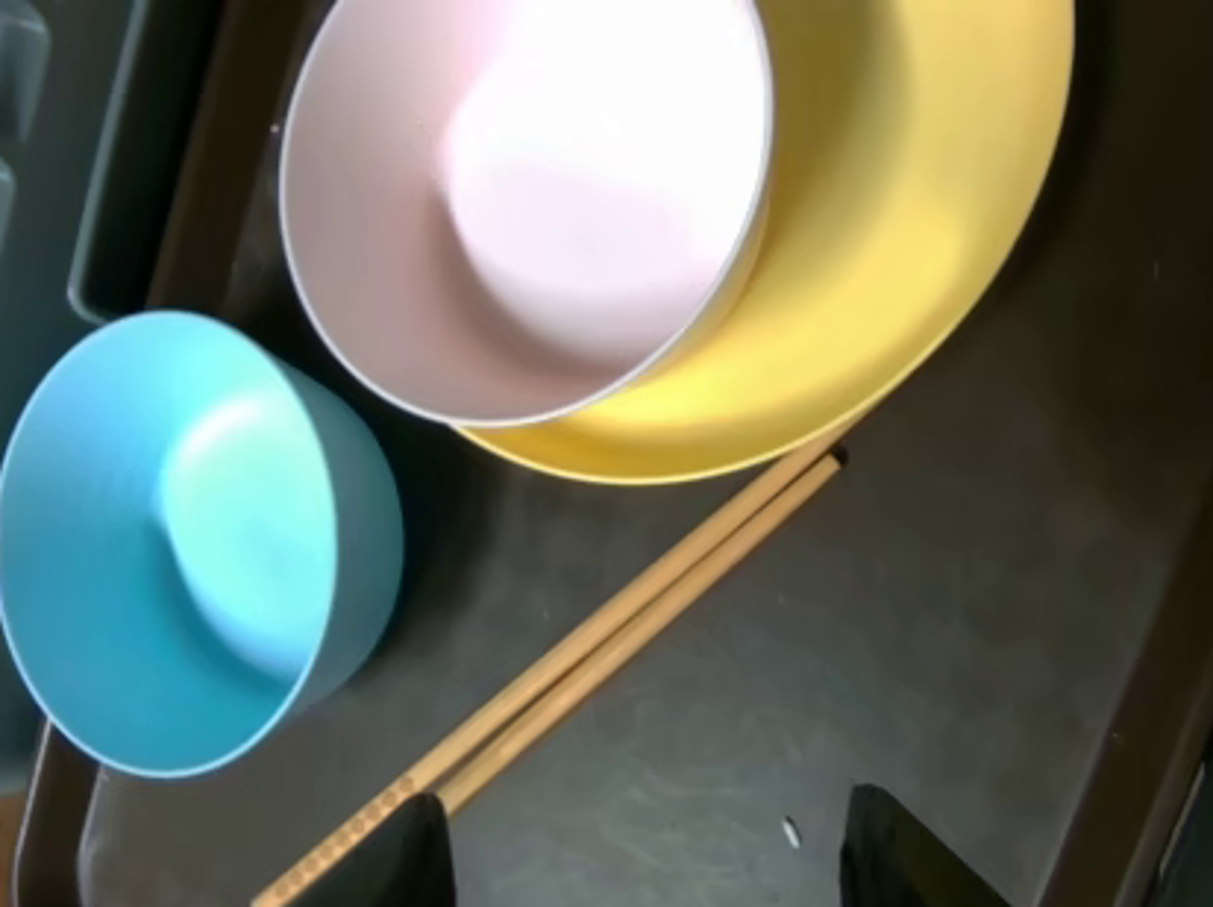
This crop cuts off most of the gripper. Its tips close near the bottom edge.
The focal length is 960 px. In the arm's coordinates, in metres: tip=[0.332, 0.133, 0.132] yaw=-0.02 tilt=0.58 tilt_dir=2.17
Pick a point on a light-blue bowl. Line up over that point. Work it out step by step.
Light-blue bowl: at (198, 523)
Going straight down, the gripper lands at: (843, 693)
Offset right in the image: about -0.197 m
Offset up in the image: about 0.042 m
Image right, in the arm's axes = (cos(yaw), sin(yaw)) = (cos(-0.02), sin(-0.02)) = (1.000, -0.020)
Image up, in the arm's axes = (-sin(yaw), cos(yaw)) = (0.020, 1.000)
Move = offset right * image right + offset up * image up = -0.197 * (1.000, -0.020) + 0.042 * (0.020, 1.000) = (-0.196, 0.046) m
New position = tip + move = (0.332, 0.133) + (-0.196, 0.046) = (0.136, 0.179) m
Distance to move = sqrt((-0.196)^2 + 0.046^2) = 0.201 m
Lined up before moving (within 0.02 m)? 0.201 >= 0.02, so no
